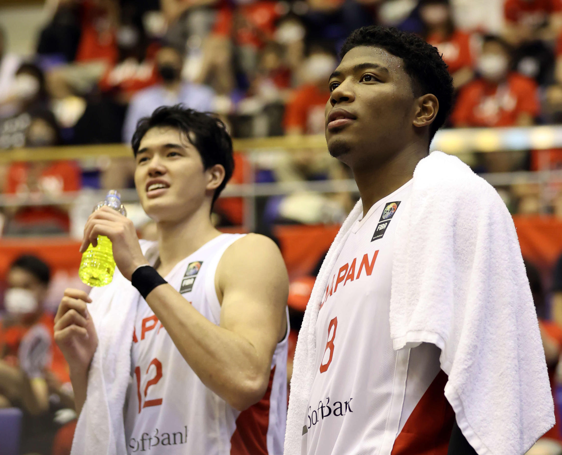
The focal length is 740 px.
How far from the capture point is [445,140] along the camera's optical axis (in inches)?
242

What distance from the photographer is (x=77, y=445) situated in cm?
275

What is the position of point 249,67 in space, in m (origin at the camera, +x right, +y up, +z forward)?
(-0.39, 2.00, 9.24)

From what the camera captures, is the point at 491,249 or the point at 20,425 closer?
the point at 491,249

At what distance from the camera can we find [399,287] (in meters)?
1.89

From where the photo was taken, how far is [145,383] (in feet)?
9.09

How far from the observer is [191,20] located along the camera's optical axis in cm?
1004

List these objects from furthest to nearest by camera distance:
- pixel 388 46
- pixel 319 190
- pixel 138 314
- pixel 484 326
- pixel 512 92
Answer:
1. pixel 512 92
2. pixel 319 190
3. pixel 138 314
4. pixel 388 46
5. pixel 484 326

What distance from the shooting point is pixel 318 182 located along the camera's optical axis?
251 inches

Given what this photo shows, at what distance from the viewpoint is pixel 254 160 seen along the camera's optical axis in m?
6.68

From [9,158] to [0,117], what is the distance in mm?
1456

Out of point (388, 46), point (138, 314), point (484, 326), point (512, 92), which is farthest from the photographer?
point (512, 92)

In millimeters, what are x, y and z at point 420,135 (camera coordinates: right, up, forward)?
(433, 285, 2287)

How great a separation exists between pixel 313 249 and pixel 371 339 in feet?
12.8

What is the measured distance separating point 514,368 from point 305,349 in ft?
2.51

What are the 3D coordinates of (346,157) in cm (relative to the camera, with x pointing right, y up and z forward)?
(20, 21, 224)

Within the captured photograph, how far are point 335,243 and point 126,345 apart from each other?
94cm

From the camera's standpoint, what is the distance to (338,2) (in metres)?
9.54

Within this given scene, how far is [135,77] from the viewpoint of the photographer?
9727mm

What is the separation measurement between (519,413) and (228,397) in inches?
39.5

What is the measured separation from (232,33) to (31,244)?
177 inches

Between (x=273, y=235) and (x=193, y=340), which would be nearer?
(x=193, y=340)

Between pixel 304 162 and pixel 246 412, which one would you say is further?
pixel 304 162
